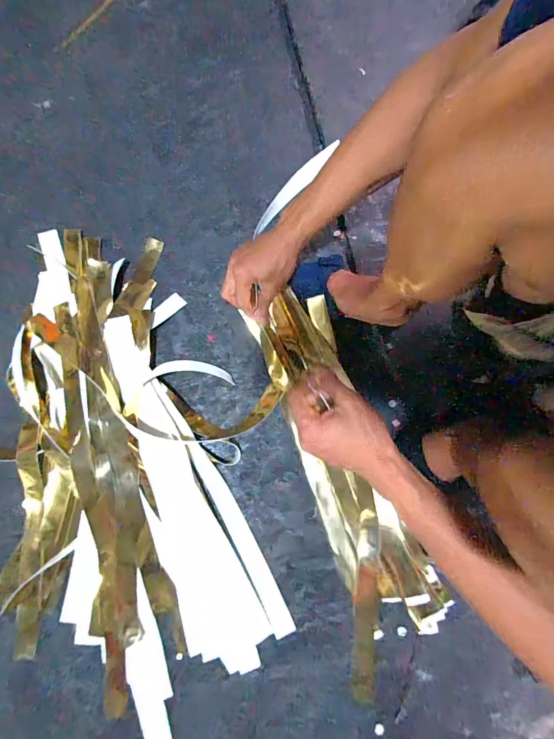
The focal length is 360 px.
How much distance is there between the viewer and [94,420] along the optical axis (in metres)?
0.47

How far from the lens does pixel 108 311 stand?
1.639ft

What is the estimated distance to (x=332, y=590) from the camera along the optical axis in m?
0.53

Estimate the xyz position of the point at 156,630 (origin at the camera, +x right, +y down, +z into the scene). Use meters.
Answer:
(-0.164, 0.347, 0.495)

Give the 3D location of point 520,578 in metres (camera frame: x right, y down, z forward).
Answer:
(0.186, 0.159, 0.294)

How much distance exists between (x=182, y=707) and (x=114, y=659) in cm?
11.0

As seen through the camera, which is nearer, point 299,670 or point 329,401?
point 329,401

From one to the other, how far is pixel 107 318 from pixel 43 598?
0.39 m

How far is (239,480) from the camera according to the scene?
54.7 centimetres

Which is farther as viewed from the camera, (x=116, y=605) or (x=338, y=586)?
(x=338, y=586)

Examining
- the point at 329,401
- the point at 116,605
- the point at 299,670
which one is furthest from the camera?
the point at 299,670

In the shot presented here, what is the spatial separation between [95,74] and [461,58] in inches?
19.31

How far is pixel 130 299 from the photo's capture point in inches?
21.00

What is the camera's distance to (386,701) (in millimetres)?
526

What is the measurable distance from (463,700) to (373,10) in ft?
3.62

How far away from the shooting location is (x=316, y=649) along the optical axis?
0.52 meters

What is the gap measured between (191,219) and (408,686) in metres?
0.75

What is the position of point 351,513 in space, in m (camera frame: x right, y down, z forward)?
(0.106, 0.205, 0.537)

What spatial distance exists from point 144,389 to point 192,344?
0.334ft

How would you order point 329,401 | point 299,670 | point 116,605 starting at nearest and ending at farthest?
1. point 329,401
2. point 116,605
3. point 299,670

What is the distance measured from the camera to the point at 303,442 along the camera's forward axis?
373mm

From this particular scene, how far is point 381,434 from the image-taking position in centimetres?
36.1
